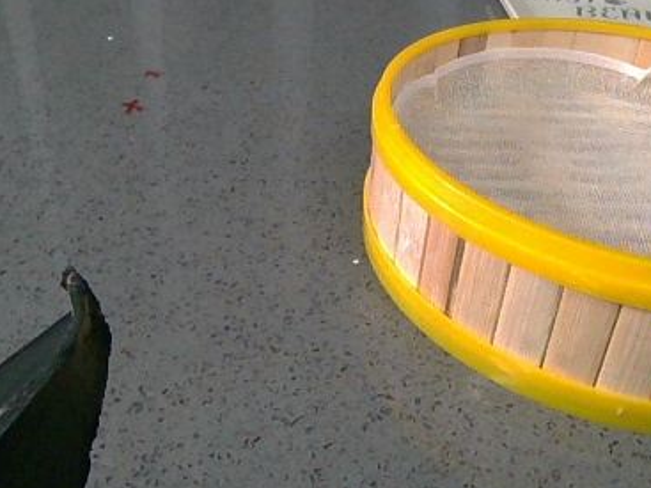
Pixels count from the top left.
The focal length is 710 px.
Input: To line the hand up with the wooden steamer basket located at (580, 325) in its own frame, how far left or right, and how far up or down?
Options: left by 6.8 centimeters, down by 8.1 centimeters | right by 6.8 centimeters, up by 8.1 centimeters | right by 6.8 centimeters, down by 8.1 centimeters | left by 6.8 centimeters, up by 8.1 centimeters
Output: right by 6.8 centimeters, down by 8.1 centimeters
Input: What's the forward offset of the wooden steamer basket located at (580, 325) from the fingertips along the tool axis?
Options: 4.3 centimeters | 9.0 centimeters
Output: 9.0 centimeters
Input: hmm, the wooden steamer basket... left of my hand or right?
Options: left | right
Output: right
